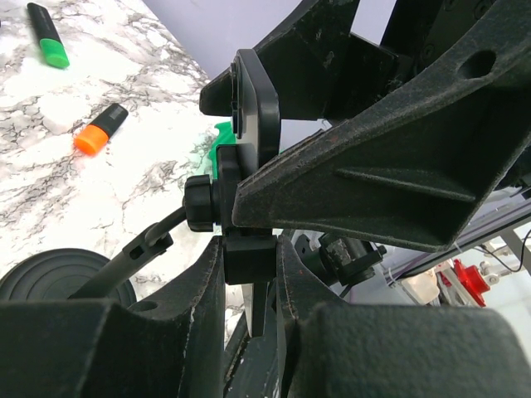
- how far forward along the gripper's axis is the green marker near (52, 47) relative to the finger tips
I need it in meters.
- approx. 0.329 m
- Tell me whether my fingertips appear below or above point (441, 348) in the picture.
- above
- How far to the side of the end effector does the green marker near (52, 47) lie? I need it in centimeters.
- left 26.4 cm
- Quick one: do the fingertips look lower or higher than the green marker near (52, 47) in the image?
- lower
